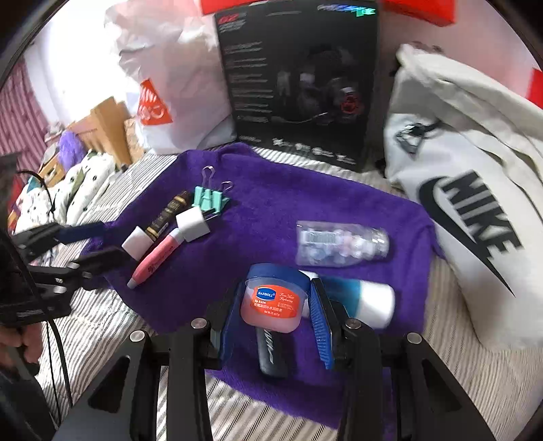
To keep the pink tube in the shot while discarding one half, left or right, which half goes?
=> right
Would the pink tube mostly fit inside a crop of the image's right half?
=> no
